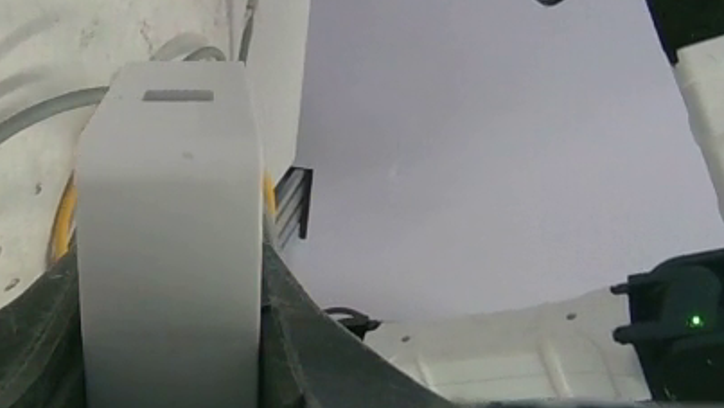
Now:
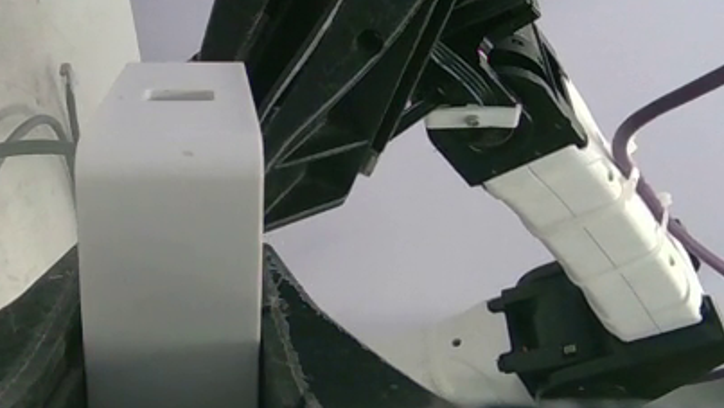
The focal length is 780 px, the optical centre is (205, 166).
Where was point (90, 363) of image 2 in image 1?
on the gripper
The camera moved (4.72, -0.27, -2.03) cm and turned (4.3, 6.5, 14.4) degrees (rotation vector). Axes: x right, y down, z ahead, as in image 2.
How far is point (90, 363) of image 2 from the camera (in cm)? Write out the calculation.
Match in image 1: it moves with the camera, so can't triangulate
Depth ≈ 9.7 cm
